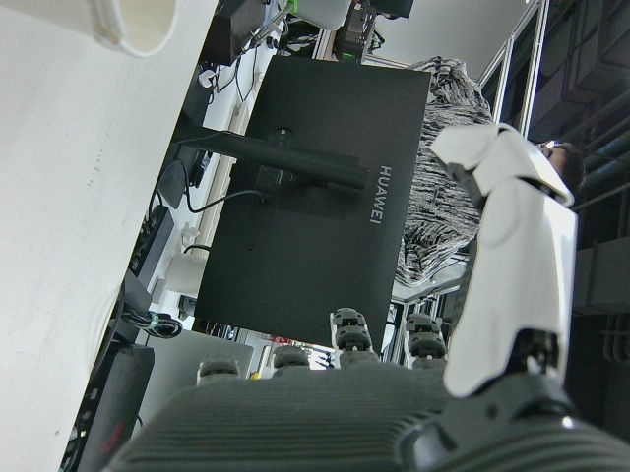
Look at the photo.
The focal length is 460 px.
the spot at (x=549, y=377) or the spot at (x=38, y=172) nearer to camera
the spot at (x=549, y=377)

